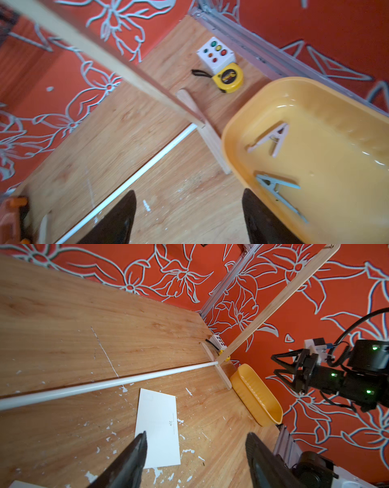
My fingers vs the button box at 215,53: how far apart, left to right, in mm? 57 to the right
how far left-right is the yellow tray at 294,81 relative to the hand
(Unit: mm) 152 to the right
